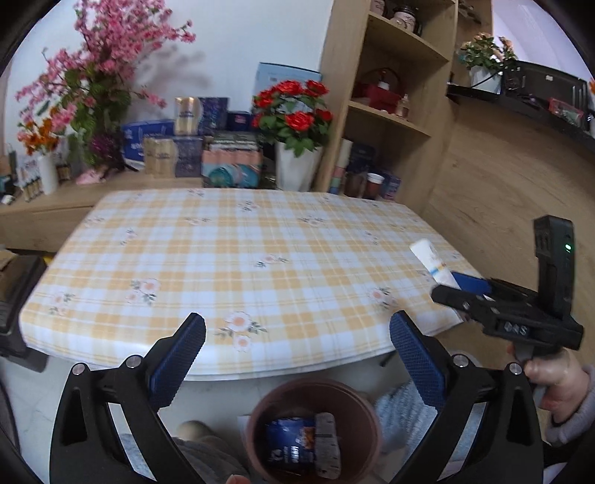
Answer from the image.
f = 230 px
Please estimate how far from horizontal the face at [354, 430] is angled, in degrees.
86°
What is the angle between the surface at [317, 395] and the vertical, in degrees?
2°
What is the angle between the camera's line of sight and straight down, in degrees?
57°
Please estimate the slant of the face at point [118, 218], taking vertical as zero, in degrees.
90°
